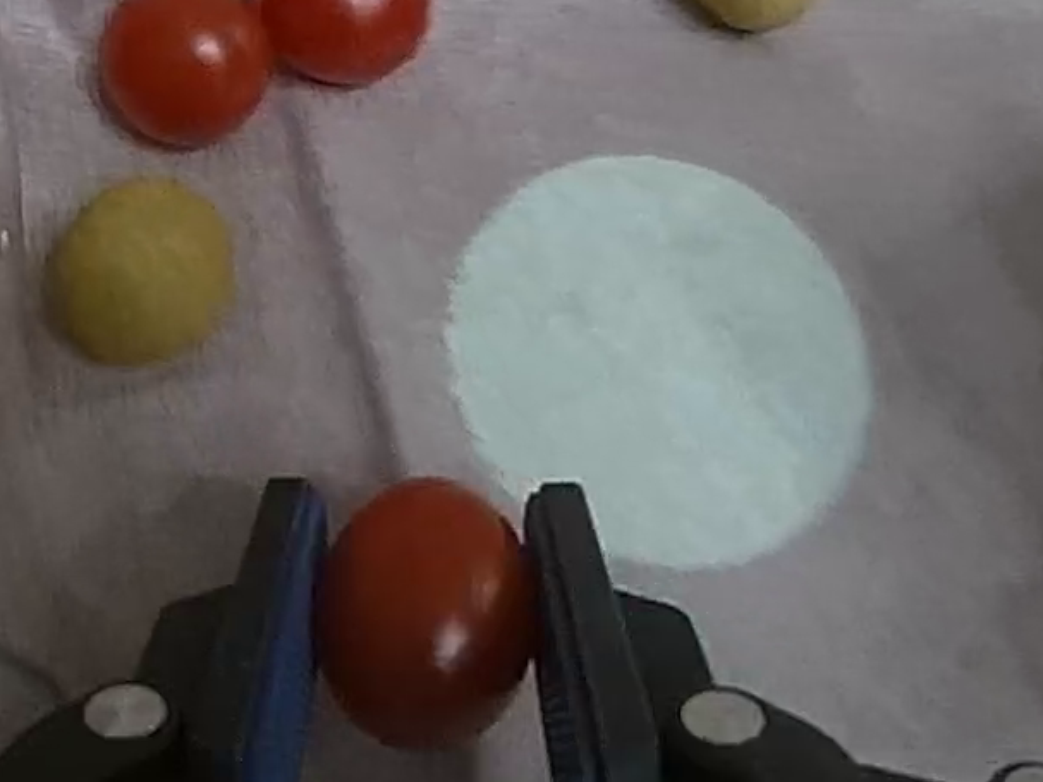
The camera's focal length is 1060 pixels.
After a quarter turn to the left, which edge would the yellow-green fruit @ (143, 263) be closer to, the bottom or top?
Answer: bottom
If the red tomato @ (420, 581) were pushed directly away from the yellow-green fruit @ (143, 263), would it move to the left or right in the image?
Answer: right
